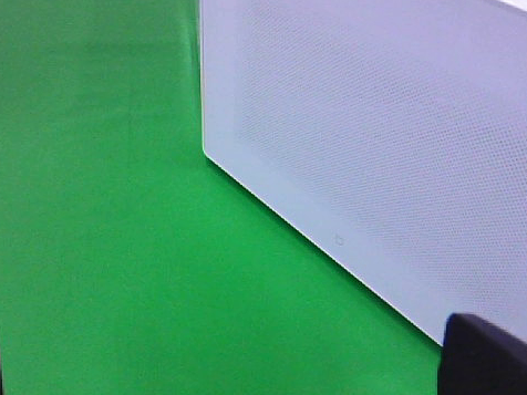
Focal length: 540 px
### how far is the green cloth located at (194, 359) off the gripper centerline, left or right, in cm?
Left 1.8 cm

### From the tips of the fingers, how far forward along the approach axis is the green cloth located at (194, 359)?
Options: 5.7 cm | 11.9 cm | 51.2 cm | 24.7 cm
24.7 cm

